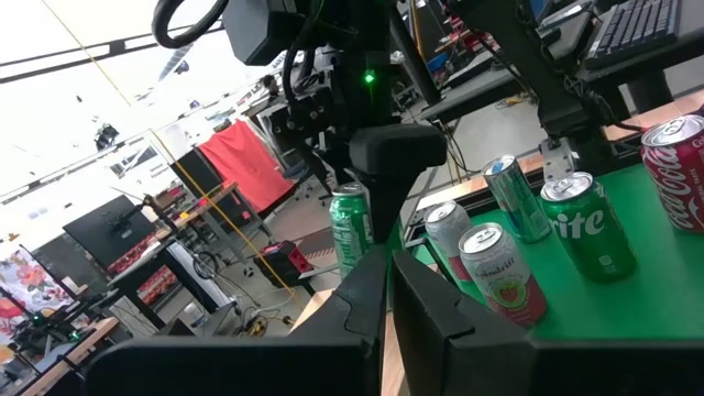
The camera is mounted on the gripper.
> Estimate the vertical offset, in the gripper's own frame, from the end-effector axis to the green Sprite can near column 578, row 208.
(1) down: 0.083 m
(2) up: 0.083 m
(1) down: 0.083 m
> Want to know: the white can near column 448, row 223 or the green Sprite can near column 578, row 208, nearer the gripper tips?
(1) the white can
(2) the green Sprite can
(2) the green Sprite can
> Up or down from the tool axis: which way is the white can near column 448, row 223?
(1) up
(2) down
(2) down
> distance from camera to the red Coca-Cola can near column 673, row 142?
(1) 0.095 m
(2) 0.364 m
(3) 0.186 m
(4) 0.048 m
(2) 0.364 m
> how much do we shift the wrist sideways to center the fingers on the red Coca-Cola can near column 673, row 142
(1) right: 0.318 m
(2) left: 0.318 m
(1) right: 0.318 m
